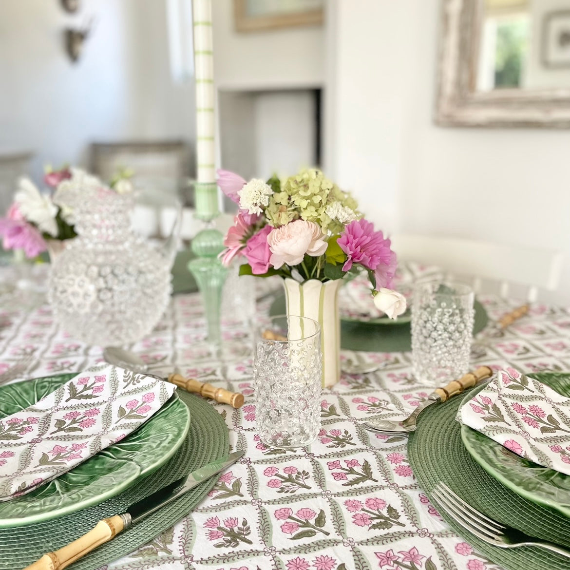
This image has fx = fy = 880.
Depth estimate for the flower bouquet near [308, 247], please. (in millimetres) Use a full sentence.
Looking through the camera, the flower bouquet near [308, 247] is about 1029mm away.

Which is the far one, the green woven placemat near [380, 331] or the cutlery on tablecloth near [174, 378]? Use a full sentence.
Comparing the green woven placemat near [380, 331] with the cutlery on tablecloth near [174, 378], the object at greater depth is the green woven placemat.

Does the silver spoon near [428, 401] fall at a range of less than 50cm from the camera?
No.

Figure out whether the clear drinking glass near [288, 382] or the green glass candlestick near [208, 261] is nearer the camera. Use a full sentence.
Of the two, the green glass candlestick near [208, 261] and the clear drinking glass near [288, 382], the one nearest the camera is the clear drinking glass.

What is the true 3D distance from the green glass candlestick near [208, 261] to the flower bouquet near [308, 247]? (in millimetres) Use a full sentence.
The segment joining the green glass candlestick near [208, 261] and the flower bouquet near [308, 247] has a length of 266mm.

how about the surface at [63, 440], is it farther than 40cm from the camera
Yes.

